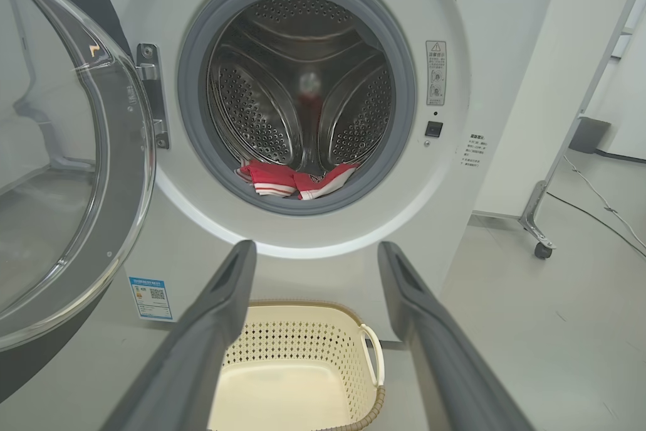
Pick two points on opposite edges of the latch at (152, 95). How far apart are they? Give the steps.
True span ≈ 13.6 cm
Edges: (145, 43), (159, 147)
Span in pixels = sqrt((159 - 145)^2 + (147 - 43)^2) = 105 px
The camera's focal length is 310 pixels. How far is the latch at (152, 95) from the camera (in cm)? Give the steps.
Depth = focal length * true span / span in pixels = 310 * 13.6 / 105 = 40.2 cm
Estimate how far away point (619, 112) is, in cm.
261.4
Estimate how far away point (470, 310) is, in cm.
79.8
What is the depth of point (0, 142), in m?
0.237
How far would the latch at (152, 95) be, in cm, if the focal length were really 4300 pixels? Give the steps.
Depth = focal length * true span / span in pixels = 4300 * 13.6 / 105 = 557.0 cm
